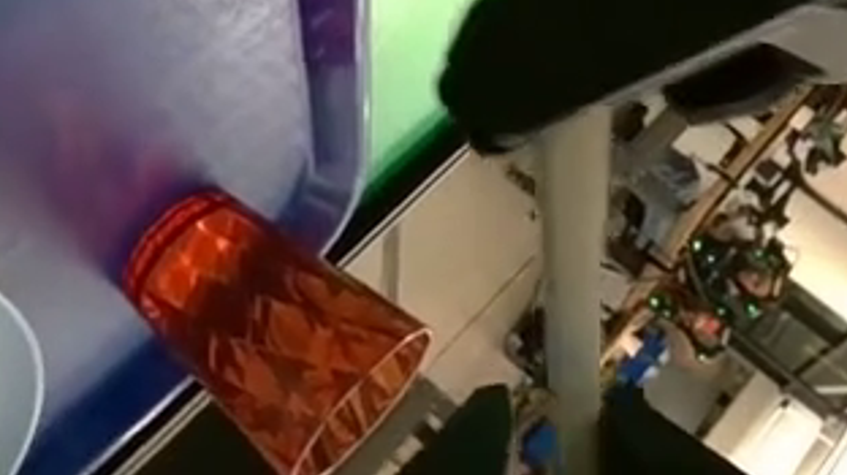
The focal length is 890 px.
will need to grip the cup, how wide is it
73 mm
